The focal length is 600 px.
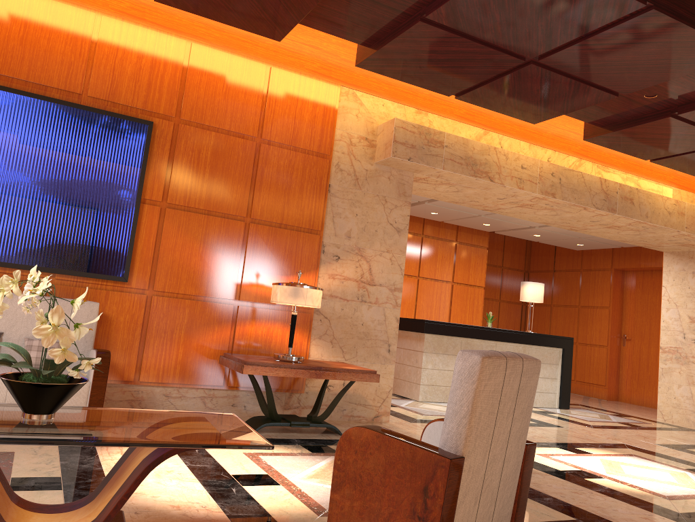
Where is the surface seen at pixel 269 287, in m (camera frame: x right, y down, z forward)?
(-0.76, 0.50, 5.86)

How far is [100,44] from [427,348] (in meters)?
5.70

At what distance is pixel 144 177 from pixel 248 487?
3.03 metres

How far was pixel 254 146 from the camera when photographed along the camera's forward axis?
232 inches

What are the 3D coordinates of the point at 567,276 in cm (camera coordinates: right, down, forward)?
(496, 89, 1355)

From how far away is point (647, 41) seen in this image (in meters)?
4.43

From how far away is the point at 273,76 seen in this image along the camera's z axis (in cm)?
604

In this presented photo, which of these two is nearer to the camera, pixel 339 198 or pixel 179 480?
pixel 179 480

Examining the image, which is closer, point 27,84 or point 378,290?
point 27,84

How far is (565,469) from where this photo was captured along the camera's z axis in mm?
5019

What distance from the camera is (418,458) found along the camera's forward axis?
2279 millimetres

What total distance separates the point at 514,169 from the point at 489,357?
5.02 metres

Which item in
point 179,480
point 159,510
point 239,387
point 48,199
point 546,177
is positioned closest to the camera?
point 159,510

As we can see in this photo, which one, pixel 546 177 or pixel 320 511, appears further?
pixel 546 177

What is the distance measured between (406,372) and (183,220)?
15.1ft

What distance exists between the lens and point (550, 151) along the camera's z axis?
7.76 metres

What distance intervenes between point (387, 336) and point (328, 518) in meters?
4.00

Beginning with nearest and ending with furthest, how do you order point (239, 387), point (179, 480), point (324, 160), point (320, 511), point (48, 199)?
1. point (320, 511)
2. point (179, 480)
3. point (48, 199)
4. point (239, 387)
5. point (324, 160)

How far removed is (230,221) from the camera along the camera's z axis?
5735mm

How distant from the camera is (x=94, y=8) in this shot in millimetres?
5335

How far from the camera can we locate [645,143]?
6.58m

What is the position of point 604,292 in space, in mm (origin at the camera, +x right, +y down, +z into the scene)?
(5382, 1165, 12599)

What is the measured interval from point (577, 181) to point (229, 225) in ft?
14.3
